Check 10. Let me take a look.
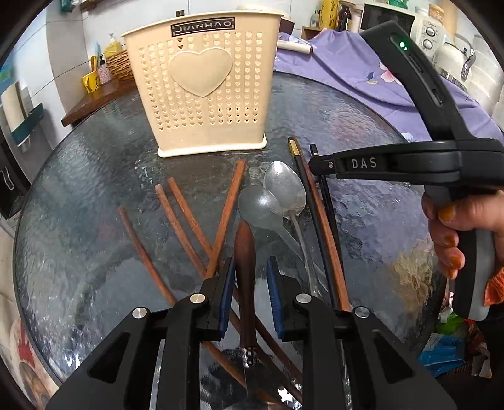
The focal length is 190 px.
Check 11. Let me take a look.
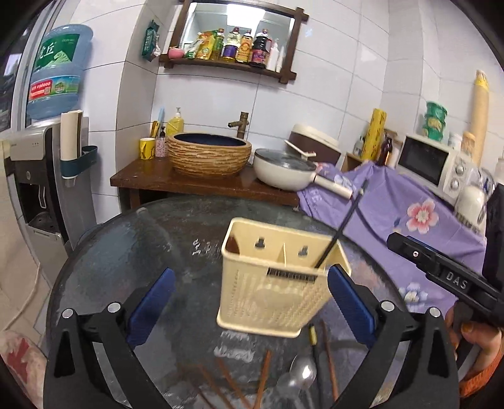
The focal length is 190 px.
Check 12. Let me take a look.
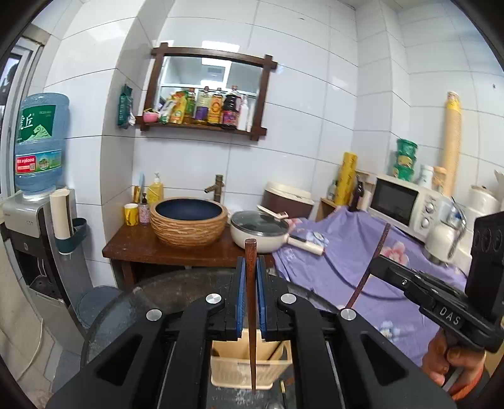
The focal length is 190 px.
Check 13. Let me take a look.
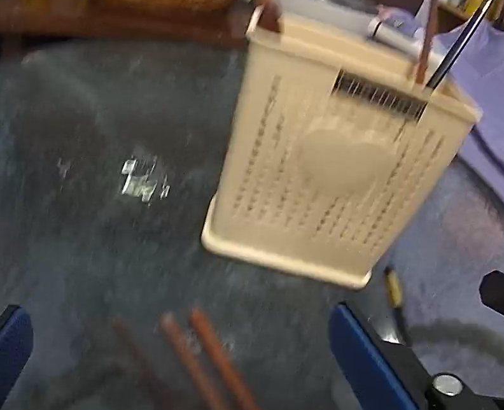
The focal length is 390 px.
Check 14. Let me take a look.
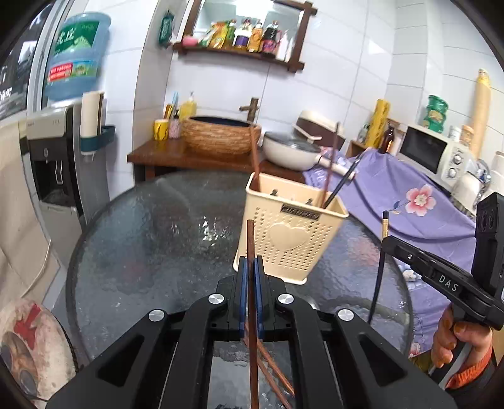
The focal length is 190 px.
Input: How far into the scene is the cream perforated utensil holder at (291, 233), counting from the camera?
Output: ~262 millimeters
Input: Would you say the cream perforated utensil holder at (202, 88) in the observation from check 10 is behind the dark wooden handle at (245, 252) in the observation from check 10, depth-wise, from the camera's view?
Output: yes
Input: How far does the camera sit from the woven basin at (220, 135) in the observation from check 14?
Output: ~724 millimeters
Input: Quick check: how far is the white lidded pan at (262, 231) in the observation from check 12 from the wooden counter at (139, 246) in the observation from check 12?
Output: ~561 millimeters
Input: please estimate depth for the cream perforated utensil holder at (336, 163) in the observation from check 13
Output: ~222 millimeters
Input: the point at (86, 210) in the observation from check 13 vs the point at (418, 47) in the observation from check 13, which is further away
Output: the point at (418, 47) in the observation from check 13
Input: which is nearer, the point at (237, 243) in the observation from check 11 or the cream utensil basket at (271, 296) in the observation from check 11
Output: the cream utensil basket at (271, 296) in the observation from check 11
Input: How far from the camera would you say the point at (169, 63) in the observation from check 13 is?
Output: ~526 millimeters
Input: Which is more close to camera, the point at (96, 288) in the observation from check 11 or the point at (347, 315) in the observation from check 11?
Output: the point at (347, 315) in the observation from check 11
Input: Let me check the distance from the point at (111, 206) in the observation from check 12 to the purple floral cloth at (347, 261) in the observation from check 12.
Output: ~1171 millimeters
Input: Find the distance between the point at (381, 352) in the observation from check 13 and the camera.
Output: ~88 millimeters
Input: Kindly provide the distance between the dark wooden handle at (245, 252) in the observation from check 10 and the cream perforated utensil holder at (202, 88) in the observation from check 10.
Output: ~148 millimeters
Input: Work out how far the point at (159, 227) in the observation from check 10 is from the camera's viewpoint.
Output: ~156 millimeters
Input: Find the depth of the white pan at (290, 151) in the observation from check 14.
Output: ~773 millimeters
